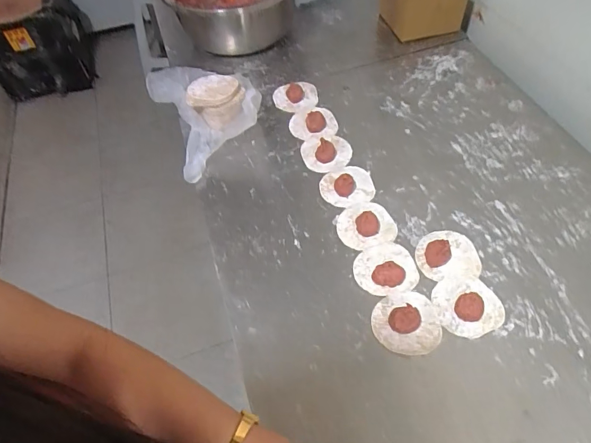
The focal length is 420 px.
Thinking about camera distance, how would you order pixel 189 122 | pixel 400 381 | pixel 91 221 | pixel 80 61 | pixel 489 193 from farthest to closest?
pixel 80 61, pixel 91 221, pixel 189 122, pixel 489 193, pixel 400 381

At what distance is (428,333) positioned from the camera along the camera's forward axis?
518 millimetres

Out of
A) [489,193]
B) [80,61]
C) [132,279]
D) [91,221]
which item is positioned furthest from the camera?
[80,61]

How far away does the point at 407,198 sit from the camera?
0.643m

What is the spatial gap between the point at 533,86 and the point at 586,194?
13.30 inches

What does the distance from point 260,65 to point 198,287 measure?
96.3 cm

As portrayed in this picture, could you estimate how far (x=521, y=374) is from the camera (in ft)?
1.589

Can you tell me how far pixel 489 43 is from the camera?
2.991 feet

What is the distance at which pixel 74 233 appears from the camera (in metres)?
1.838

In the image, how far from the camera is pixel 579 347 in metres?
0.496

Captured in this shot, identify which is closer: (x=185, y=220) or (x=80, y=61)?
(x=185, y=220)

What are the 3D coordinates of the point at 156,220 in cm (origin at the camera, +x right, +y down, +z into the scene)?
(-61.0, -0.3, 185.3)

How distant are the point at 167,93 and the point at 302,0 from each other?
1.533 ft

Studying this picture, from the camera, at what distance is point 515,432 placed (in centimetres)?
45.1

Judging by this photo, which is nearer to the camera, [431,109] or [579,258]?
[579,258]

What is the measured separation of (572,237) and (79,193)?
6.518 ft

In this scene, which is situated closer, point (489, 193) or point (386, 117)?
point (489, 193)

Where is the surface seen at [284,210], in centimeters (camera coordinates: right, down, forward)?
(-1.7, -1.8, 65.3)

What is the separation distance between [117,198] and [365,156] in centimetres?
158.9

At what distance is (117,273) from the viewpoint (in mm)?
1728

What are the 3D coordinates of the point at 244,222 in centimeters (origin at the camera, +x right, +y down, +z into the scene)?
(-7.8, 0.2, 64.4)

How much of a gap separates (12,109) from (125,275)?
113.1 centimetres

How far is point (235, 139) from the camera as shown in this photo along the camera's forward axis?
74.9cm
